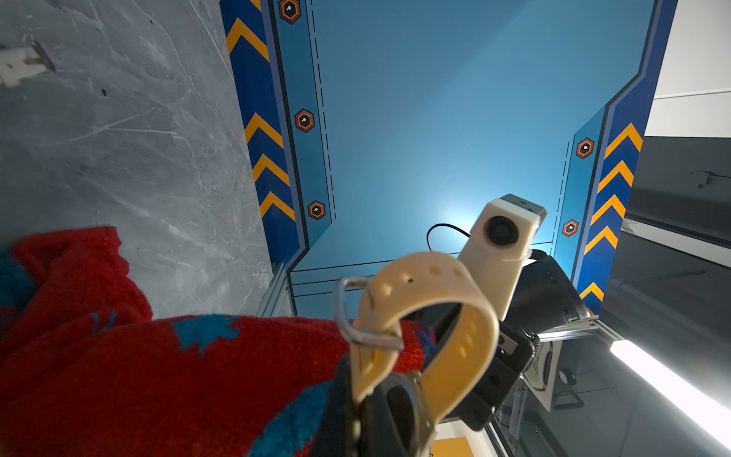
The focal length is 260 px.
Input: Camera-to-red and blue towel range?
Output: About 0.106 meters.
